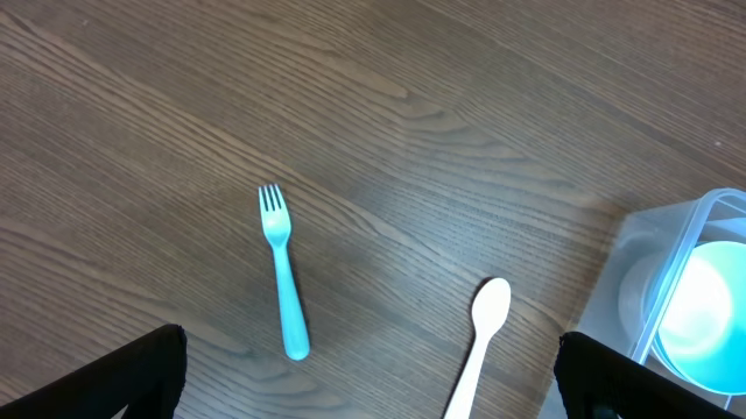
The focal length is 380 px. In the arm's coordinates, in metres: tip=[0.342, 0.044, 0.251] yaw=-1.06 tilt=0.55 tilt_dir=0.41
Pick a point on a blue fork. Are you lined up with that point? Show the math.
Blue fork: pixel (275, 217)
Where the gripper would land: (354, 272)
Offset right in the picture ≈ -0.073 m
Offset up in the picture ≈ 0.050 m
Picture right, in the arm's axes = (cos(yaw), sin(yaw)) = (cos(-1.06), sin(-1.06)) = (0.489, -0.872)
Picture up, in the arm's axes = (-sin(yaw), cos(yaw)) = (0.872, 0.489)
Move = offset right * picture right + offset up * picture up = -0.073 * (0.489, -0.872) + 0.050 * (0.872, 0.489) = (0.008, 0.088) m
Target = tip + move = (0.342, 0.044) + (0.008, 0.088) = (0.350, 0.132) m
Distance to move = sqrt(0.008^2 + 0.088^2) = 0.088 m
Lined up (within 0.02 m)? 0.088 >= 0.02, so no
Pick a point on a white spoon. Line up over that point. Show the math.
White spoon: pixel (491, 304)
Where the gripper would land: (354, 272)
Offset right in the picture ≈ 0.125 m
Offset up in the picture ≈ -0.028 m
Picture right, in the arm's axes = (cos(yaw), sin(yaw)) = (cos(-1.06), sin(-1.06)) = (0.489, -0.872)
Picture up, in the arm's axes = (-sin(yaw), cos(yaw)) = (0.872, 0.489)
Move = offset right * picture right + offset up * picture up = 0.125 * (0.489, -0.872) + (-0.028) * (0.872, 0.489) = (0.037, -0.123) m
Target = tip + move = (0.342, 0.044) + (0.037, -0.123) = (0.379, -0.079) m
Distance to move = sqrt(0.037^2 + (-0.123)^2) = 0.128 m
Already lined up (within 0.02 m)? 0.128 >= 0.02, so no
